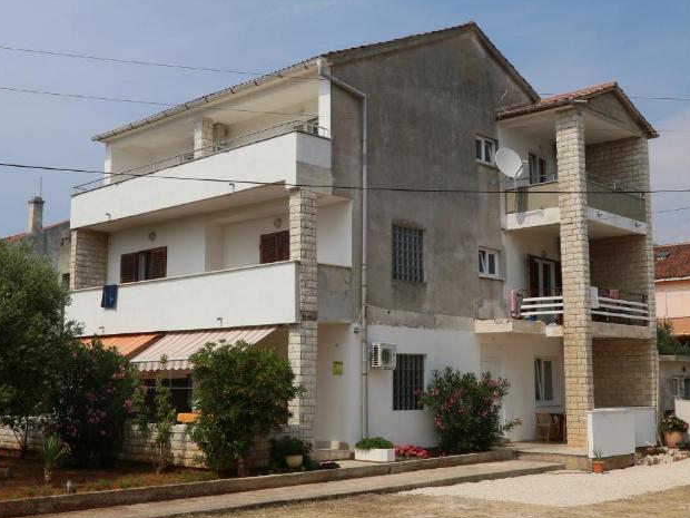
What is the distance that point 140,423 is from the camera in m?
19.3

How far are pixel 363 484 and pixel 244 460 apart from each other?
249 cm

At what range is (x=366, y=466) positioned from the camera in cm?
1954

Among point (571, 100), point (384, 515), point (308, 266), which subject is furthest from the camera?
point (571, 100)

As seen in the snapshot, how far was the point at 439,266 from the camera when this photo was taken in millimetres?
24435

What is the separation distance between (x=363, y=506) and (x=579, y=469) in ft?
28.3

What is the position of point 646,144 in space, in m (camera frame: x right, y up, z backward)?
(9.67, 3.69, -28.70)

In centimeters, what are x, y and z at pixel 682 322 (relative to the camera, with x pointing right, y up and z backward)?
(1769, -332, -4690)

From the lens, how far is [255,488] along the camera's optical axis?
17.2m

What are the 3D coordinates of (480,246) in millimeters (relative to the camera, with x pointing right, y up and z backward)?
(3949, 362, -26020)

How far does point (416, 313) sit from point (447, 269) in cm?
193

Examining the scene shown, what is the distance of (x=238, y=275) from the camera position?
70.7ft

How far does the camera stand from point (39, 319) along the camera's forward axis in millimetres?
17176

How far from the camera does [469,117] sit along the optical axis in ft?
86.4

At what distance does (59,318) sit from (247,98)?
914 cm

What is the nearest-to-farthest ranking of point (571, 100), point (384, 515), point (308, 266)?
point (384, 515)
point (308, 266)
point (571, 100)

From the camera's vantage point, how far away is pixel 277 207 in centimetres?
2366

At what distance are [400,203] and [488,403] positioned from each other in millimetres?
5703

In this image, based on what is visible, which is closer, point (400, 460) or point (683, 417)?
point (400, 460)

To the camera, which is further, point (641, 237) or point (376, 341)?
point (641, 237)

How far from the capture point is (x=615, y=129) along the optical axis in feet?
91.3

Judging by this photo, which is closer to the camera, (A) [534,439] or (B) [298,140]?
(B) [298,140]

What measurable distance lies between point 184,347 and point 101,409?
262 centimetres
